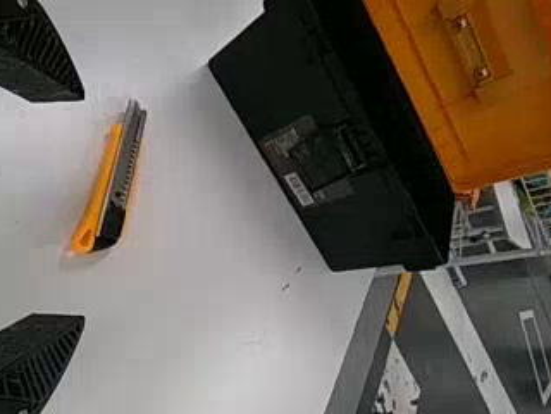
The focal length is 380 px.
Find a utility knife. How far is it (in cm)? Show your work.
Pixel: (111, 176)
Edge pixels: (97, 174), (131, 186)
Apparent size = √((131 − 97)² + (186 − 174)²) = 36 px
Physical size ≈ 2.9 cm
Depth = focal length × physical size ÷ apparent size = 380 × 2.9 ÷ 36 = 30.6 cm
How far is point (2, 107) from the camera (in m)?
0.28
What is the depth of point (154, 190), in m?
0.35
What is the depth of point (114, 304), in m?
0.29
